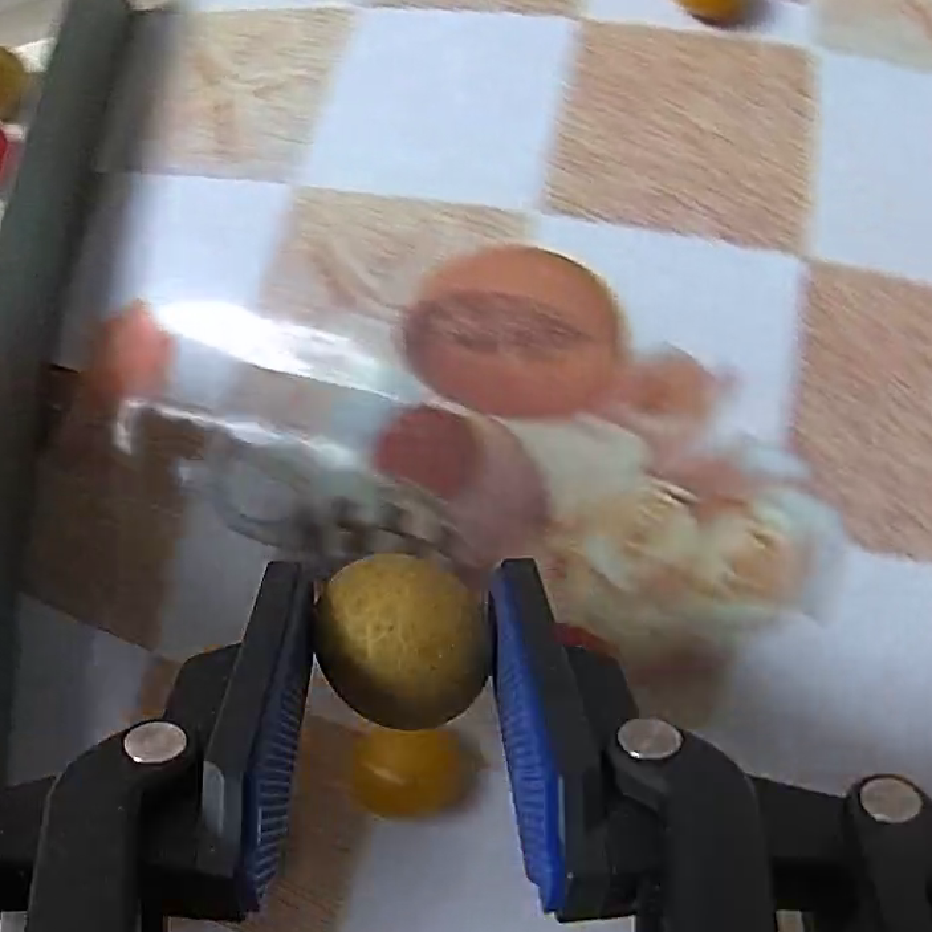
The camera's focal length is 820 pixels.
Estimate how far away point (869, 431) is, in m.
0.158
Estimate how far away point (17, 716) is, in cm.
19.7
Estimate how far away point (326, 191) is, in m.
0.213
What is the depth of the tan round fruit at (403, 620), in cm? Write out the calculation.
Physical span ~ 2.5 cm
Opposite edges: (403, 554), (403, 728)
Apparent span = 728 - 554 = 174 px
Depth = focal length * physical span / apparent span = 820 * 2.5 / 174 = 11.8 cm
